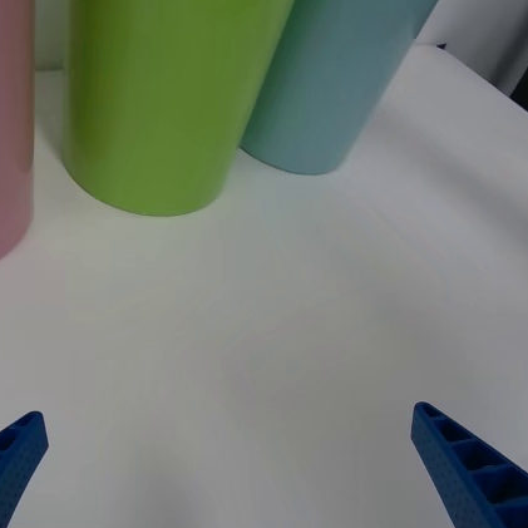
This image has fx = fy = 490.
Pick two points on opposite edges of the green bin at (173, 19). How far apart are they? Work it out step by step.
True span: about 13.9 cm
Edge pixels: (68, 44), (275, 47)
Span in pixels = sqrt((275 - 68)^2 + (47 - 44)^2) = 207 px
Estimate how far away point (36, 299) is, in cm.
32.0
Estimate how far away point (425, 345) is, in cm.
40.2
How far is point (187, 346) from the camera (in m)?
0.33
